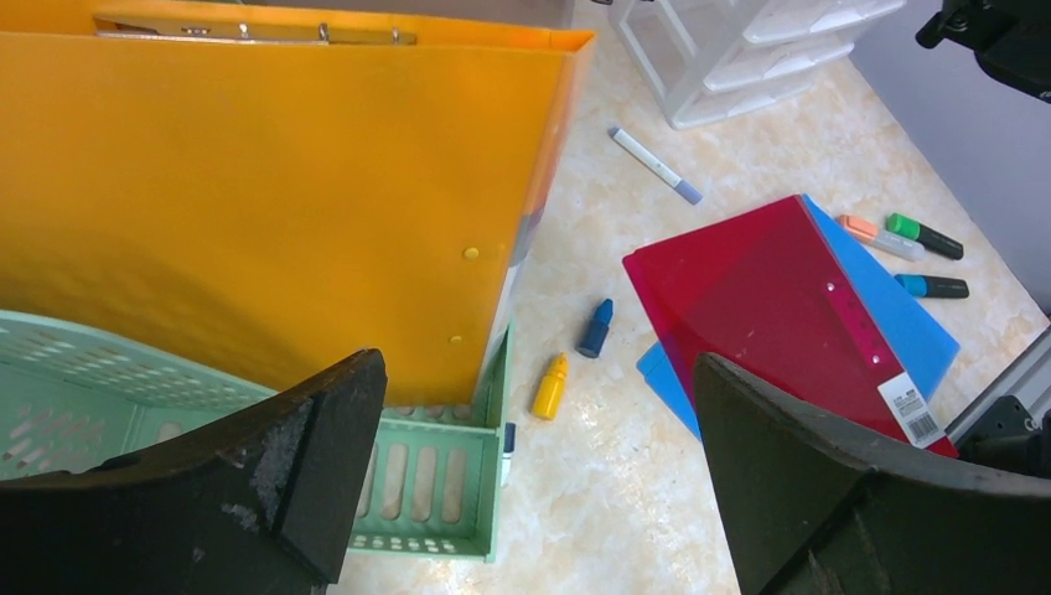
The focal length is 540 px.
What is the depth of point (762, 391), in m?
0.11
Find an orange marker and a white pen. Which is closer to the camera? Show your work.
Orange marker: at (553, 384), depth ≈ 46.6 cm
White pen: at (619, 135), depth ≈ 58.0 cm
Compare the depths: 46.6 < 58.0
Closer: orange marker
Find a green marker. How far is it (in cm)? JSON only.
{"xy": [902, 226], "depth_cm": 63.8}
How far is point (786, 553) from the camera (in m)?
0.09
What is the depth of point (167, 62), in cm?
15.9
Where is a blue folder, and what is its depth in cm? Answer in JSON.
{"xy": [925, 346], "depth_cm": 60.0}
